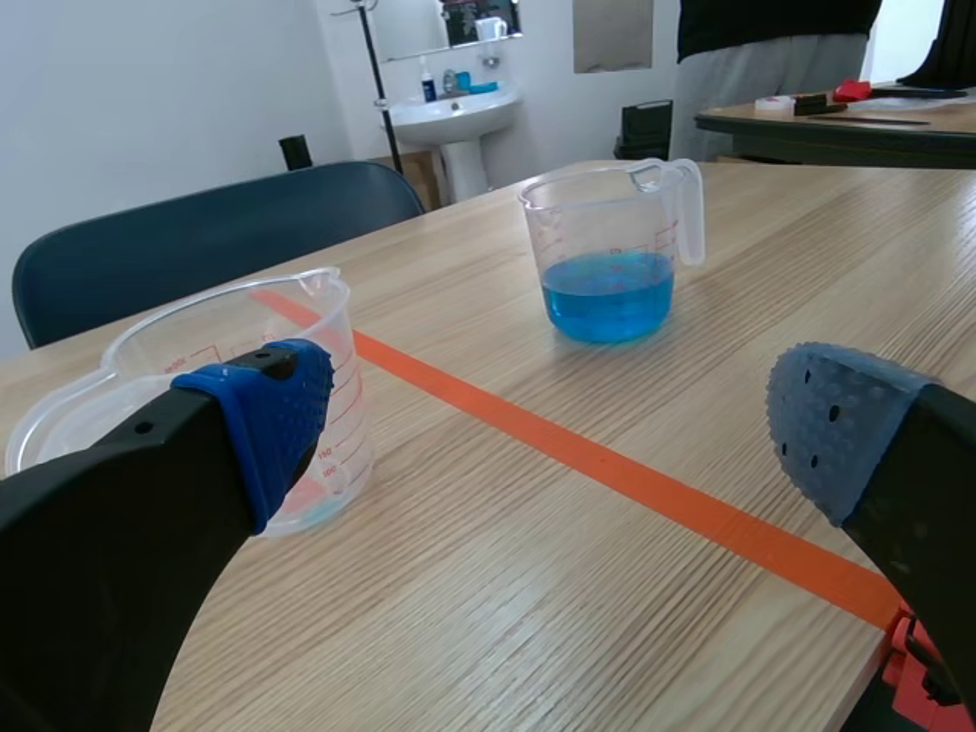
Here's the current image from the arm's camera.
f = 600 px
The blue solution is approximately 2.9 inches in width.
